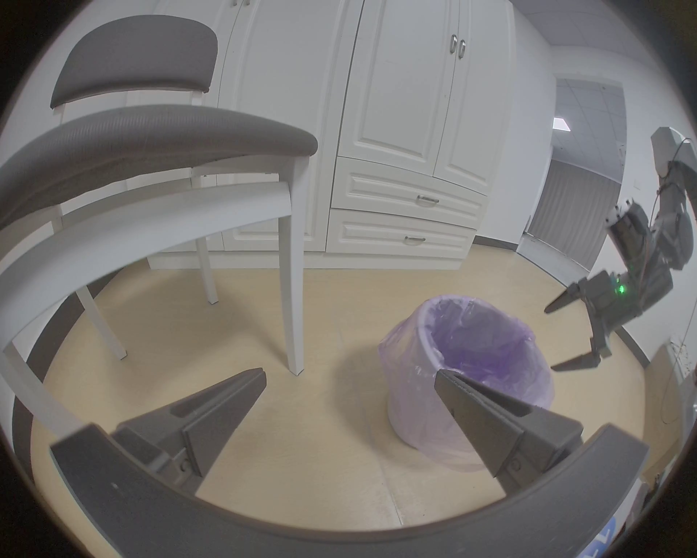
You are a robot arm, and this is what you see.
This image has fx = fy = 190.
[request] Would the surface at (423, 190) be more than 520 mm from the camera in this shot? Answer in JSON.
[reply] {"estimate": true}
[request] What's the camera's distance to the surface at (320, 374) (millimeters)? Answer in JSON.
[reply] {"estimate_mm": 405}
[request] I'm trying to figure out if the surface at (339, 183) or the surface at (316, 403) is closer to the camera. Which? Answer in JSON.
[reply] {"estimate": "surface at (316, 403)"}
[request] What distance is there between the surface at (361, 126) and the surface at (341, 136) (millimeters)? Answer in JSON.
[reply] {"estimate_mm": 79}
[request] Please tell me the depth of the surface at (361, 126) as seen from the camera. (in millimeters) Answer in JSON.
[reply] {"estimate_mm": 519}
